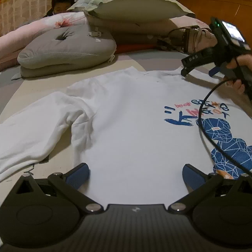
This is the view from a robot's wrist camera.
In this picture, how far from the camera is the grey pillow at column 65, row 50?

about 0.309 m

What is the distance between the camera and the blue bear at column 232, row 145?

about 0.162 m

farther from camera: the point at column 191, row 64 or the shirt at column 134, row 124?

the point at column 191, row 64

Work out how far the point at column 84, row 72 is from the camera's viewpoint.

about 0.342 m

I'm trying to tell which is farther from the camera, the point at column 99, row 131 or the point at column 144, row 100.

the point at column 144, row 100

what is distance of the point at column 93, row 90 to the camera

about 0.252 m

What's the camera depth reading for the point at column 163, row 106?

about 0.226 m

